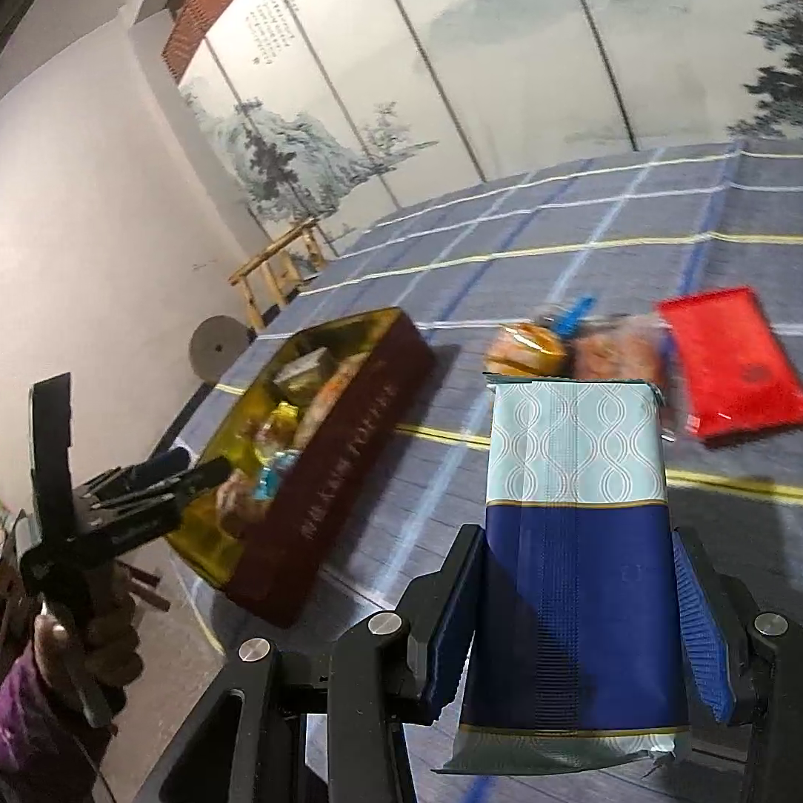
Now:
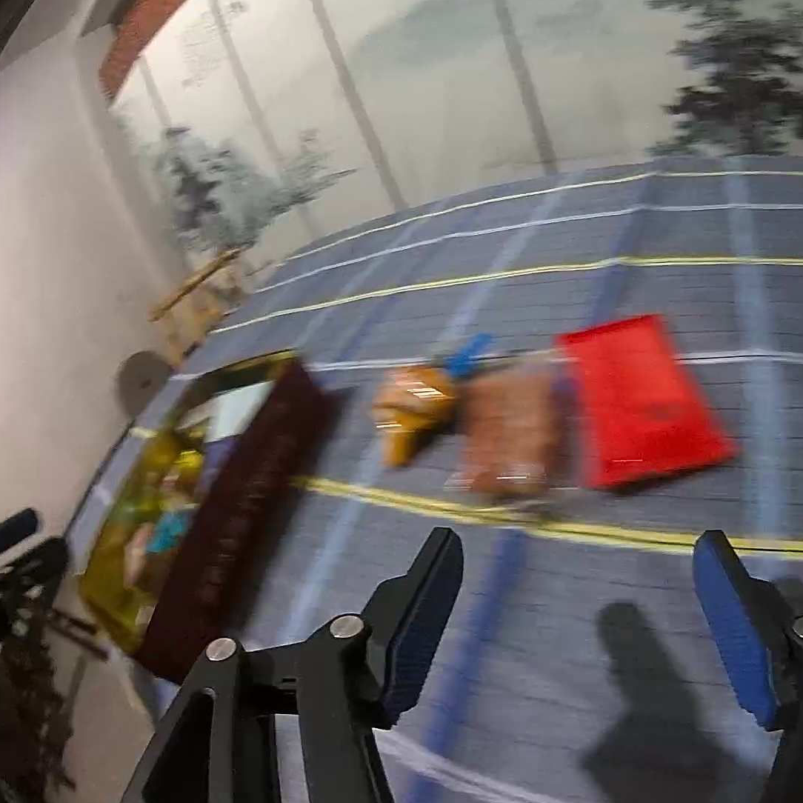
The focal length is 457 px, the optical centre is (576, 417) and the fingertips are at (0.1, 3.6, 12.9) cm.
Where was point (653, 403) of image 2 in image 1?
[746, 366]
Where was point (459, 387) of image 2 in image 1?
[566, 345]
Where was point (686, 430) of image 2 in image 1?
[774, 392]
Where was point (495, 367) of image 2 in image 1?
[601, 328]
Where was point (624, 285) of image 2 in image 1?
[716, 258]
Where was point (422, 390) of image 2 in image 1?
[534, 345]
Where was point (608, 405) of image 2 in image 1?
[706, 366]
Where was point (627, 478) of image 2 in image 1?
[724, 431]
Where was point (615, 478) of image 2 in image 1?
[713, 431]
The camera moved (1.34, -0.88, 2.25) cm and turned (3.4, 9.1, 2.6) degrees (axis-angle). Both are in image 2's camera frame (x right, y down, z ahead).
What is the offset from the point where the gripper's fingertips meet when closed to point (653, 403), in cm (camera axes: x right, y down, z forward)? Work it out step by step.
Match in image 1: (746, 366)
Lens distortion: too large to triangulate
Depth ≈ 20.5 cm
Right of the camera = (x - centre x) * depth / focal length = (653 - 576) * 20.5 / 457 = 3.5 cm
Down from the camera = (y - centre y) * depth / focal length = (403 - 417) * 20.5 / 457 = -0.6 cm
Offset = (right, down, depth) - fingertips = (3.5, -0.6, 20.5) - (0.1, 3.6, 12.9) = (3.4, -4.2, 7.6) cm
Would the fingertips close on that exact spot? no
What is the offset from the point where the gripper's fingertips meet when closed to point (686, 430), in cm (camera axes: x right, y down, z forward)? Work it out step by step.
Match in image 1: (774, 392)
Lens distortion: too large to triangulate
Depth ≈ 19.0 cm
Right of the camera = (x - centre x) * depth / focal length = (686 - 576) * 19.0 / 457 = 4.6 cm
Down from the camera = (y - centre y) * depth / focal length = (430 - 417) * 19.0 / 457 = 0.5 cm
Offset = (right, down, depth) - fingertips = (4.6, 0.5, 19.0) - (0.1, 3.6, 12.9) = (4.5, -3.1, 6.1) cm
Would the fingertips close on that exact spot? no
